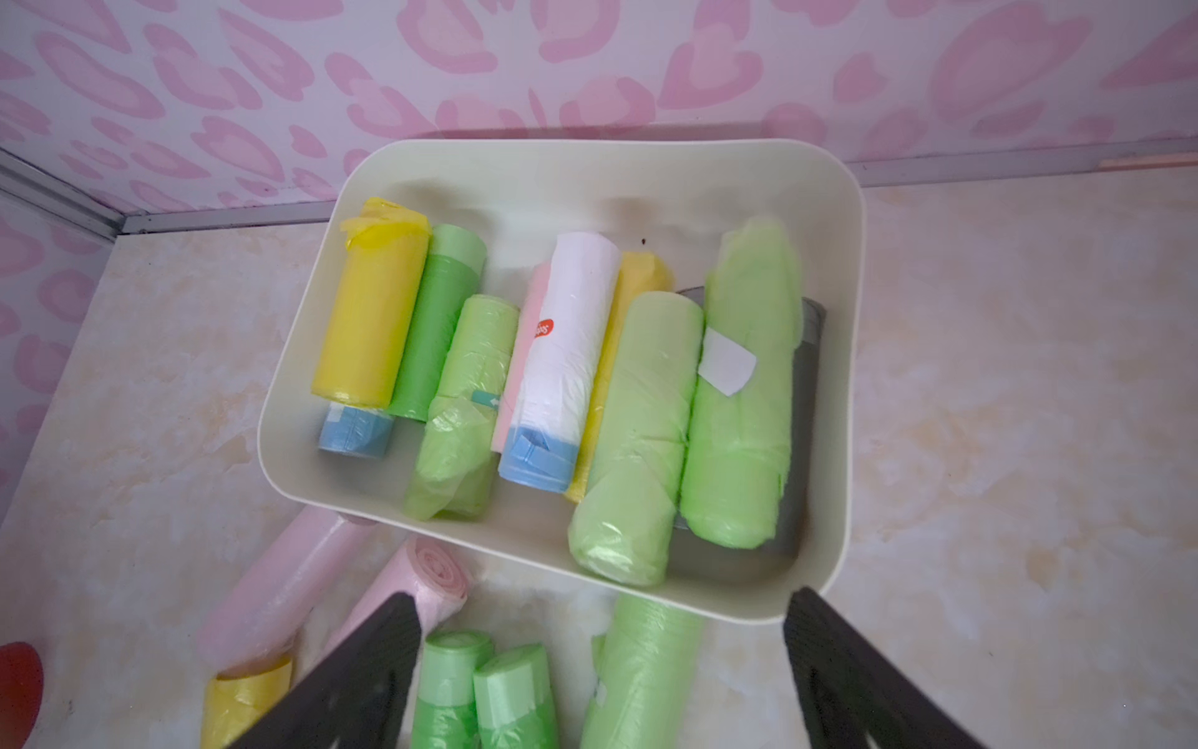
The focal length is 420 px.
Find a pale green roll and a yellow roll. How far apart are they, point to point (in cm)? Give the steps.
Pale green roll: at (621, 526), depth ≈ 20.6 cm
Yellow roll: at (389, 235), depth ≈ 29.5 cm
Difference in the image plane ≈ 22.5 cm
Depth difference = 29.5 − 20.6 = 8.9 cm
Straight-line distance = √(difference in the image plane² + depth difference²) = √(22.5² + 8.9²) = 24.2 cm
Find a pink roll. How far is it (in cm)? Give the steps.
Pixel: (247, 633)
Edges: (255, 562), (310, 610)
Apparent size = √((310 − 255)² + (610 − 562)²) = 73 px
Physical size ≈ 5.1 cm
Depth = focal length × physical size / apparent size = 420 × 5.1 / 73 = 29.3 cm
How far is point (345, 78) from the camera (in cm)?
31.7
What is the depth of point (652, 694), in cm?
22.7
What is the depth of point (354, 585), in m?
0.323
